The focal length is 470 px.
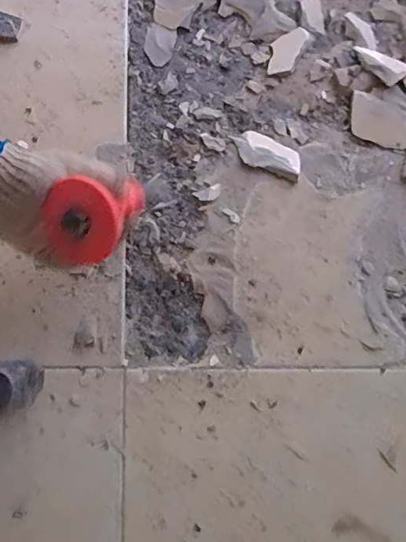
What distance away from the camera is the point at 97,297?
512mm

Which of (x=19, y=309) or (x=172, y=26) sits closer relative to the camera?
(x=19, y=309)

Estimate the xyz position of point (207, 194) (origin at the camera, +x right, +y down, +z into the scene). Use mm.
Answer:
(4, -94, 563)

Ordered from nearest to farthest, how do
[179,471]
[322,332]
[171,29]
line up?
[179,471] → [322,332] → [171,29]

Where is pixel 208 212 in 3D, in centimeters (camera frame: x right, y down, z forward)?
(0.6, -7.2, 56.0)

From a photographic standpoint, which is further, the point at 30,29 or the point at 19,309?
the point at 30,29

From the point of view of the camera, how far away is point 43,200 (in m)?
0.38

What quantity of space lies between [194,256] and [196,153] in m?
0.13

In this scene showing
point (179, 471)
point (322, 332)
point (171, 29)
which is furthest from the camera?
point (171, 29)

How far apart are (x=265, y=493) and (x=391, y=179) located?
378mm

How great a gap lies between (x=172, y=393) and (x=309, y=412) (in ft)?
0.46

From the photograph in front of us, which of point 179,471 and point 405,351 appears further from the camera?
point 405,351

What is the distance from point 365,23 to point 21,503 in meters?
0.72

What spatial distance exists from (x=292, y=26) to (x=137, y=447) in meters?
0.56

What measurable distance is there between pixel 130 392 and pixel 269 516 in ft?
0.56

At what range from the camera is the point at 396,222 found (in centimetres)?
59.2

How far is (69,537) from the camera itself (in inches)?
18.33

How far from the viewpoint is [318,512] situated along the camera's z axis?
509mm

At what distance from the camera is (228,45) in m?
0.61

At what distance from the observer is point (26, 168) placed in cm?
37.6

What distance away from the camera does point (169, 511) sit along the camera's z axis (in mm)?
483

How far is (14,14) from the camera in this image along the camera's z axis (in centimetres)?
55.4

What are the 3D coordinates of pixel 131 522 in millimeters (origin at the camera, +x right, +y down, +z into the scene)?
(-70, 226, 475)
